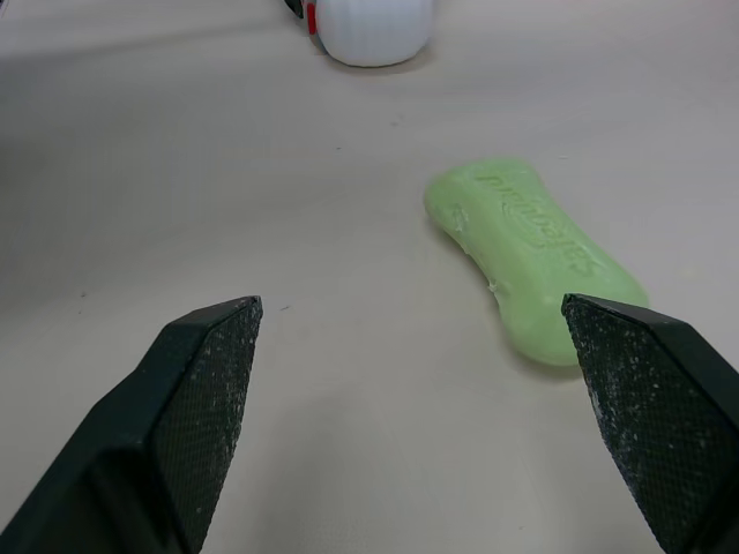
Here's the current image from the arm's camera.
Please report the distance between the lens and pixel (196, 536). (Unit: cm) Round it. 7 centimeters
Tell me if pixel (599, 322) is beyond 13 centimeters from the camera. no
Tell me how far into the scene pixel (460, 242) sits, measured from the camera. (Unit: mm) 176 millimeters
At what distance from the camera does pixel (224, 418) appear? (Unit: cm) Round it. 8 centimeters
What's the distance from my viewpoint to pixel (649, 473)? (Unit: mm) 73 millimeters
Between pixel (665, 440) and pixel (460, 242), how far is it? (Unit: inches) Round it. 5 inches
